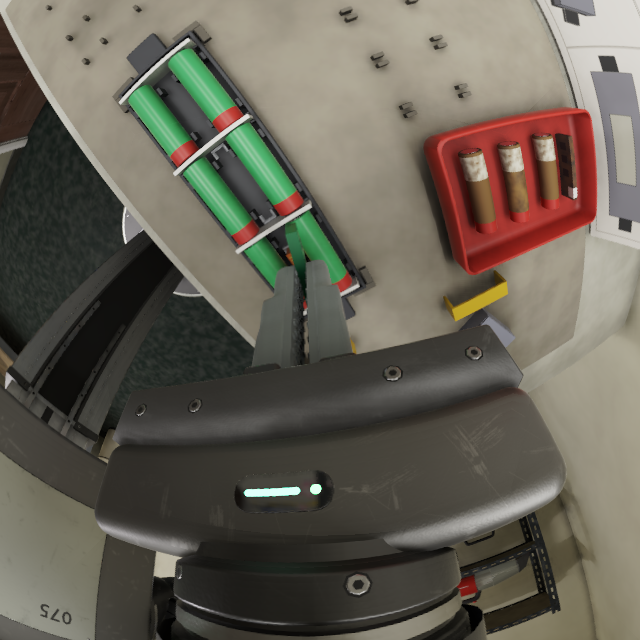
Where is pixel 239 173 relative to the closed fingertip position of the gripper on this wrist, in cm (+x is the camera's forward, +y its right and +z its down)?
(1.1, -4.6, -7.6)

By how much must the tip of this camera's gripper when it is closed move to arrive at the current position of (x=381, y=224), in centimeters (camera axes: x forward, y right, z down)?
(4.4, 5.5, -4.9)

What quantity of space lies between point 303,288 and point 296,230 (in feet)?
0.109

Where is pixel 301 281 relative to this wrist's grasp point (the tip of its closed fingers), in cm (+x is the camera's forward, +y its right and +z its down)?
(-0.3, -0.2, 0.2)

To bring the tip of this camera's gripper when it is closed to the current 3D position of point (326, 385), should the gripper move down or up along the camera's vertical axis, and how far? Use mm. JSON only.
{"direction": "down", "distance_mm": 38}

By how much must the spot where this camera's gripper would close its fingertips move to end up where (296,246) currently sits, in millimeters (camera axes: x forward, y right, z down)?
(-15, -3, -14)

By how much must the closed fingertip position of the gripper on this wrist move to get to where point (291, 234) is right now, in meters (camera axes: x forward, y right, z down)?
(-0.020, -0.006, -0.020)

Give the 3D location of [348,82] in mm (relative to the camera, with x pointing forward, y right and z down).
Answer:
(129, 18, -153)

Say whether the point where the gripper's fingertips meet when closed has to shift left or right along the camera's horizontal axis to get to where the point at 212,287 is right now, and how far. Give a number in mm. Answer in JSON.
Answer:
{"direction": "left", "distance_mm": 82}

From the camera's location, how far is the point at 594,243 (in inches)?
8.21

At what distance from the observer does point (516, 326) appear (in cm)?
27.0

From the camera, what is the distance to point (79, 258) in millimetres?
1009

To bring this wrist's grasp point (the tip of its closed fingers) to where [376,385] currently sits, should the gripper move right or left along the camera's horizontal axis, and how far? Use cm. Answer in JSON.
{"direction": "right", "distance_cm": 2.1}

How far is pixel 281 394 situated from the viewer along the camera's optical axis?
62 mm

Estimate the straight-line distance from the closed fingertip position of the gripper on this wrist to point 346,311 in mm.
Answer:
91

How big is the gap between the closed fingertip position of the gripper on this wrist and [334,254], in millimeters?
51

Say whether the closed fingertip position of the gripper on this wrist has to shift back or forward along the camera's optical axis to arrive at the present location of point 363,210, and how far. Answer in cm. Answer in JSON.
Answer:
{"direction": "forward", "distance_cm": 3.6}

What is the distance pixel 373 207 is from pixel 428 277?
0.082 meters

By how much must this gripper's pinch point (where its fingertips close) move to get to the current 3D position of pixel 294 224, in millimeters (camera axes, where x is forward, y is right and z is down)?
(-10, -5, -28)
